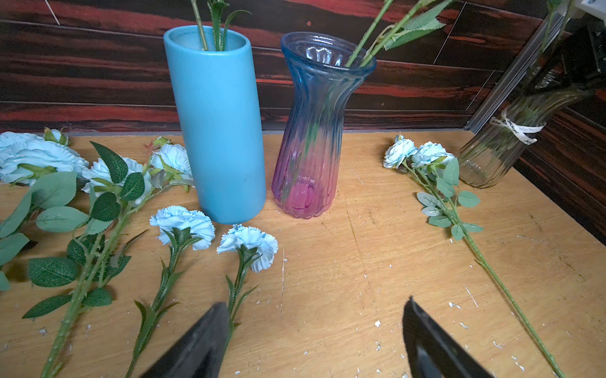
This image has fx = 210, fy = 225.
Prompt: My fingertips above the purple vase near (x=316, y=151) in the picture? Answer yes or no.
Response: No.

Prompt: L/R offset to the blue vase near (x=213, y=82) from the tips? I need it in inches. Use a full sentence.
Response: Laterally, the blue vase near (x=213, y=82) lies away from the gripper tips by 3.3 in to the left.

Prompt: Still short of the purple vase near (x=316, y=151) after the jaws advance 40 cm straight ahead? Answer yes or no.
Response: No.

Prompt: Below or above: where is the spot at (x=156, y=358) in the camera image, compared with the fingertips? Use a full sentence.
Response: In the camera image, the spot at (x=156, y=358) is below the fingertips.

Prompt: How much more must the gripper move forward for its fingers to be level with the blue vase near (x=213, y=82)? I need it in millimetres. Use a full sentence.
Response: The fingertips would draw even with the blue vase near (x=213, y=82) after a forward move of 140 mm.

